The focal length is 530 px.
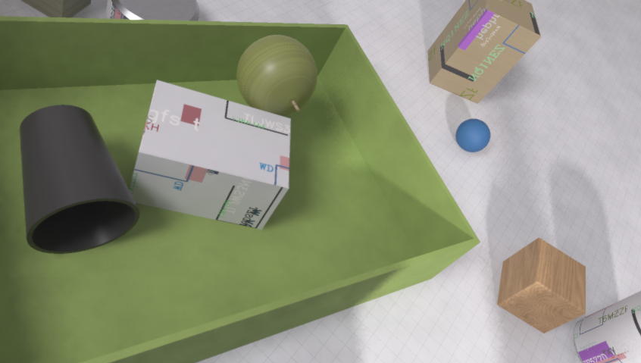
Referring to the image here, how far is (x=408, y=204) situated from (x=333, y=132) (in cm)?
11.3

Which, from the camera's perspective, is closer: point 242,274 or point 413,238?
point 242,274

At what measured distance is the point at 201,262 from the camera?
16.18 inches

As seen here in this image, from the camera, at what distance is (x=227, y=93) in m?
0.52

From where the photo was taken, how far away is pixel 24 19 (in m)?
0.38

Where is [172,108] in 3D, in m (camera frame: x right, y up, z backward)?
(-0.112, 0.055, -0.398)

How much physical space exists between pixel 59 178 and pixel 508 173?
503 mm

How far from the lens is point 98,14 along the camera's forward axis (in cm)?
51.6

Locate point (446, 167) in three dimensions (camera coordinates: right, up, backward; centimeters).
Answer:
(14.4, 1.6, -60.4)

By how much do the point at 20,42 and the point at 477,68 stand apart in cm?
49.9

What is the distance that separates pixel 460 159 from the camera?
623 mm

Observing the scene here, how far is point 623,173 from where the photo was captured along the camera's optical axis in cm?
76.0

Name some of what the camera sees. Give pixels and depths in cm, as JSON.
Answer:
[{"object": "box", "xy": [481, 46], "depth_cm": 63.5}, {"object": "cup", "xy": [70, 179], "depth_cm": 33.2}, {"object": "ball", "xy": [473, 135], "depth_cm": 60.6}, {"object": "cube", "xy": [542, 286], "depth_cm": 47.7}]

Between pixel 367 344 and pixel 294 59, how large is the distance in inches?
9.39

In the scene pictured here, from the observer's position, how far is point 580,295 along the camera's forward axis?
48.9 cm

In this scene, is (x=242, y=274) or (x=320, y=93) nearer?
(x=242, y=274)

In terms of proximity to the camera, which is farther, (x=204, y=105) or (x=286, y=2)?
(x=286, y=2)

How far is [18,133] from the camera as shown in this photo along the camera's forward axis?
408 millimetres
